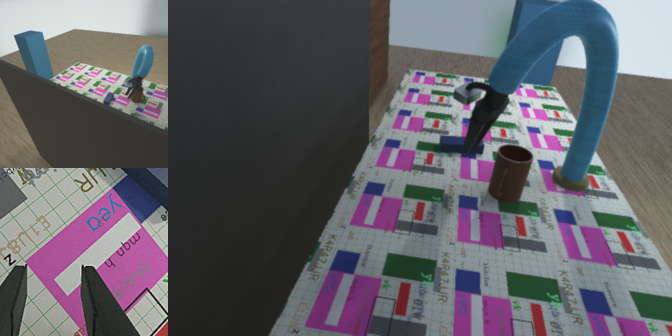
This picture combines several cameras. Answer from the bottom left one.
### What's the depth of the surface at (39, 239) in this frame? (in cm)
20.2 cm.

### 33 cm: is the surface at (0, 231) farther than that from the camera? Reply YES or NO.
NO.

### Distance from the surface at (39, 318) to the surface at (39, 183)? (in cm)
11.2 cm.

